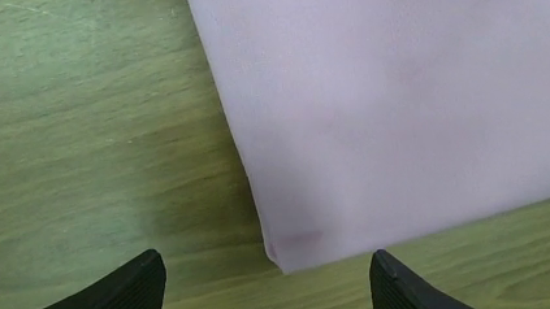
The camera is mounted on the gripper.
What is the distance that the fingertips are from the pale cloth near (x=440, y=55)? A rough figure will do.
3 inches.
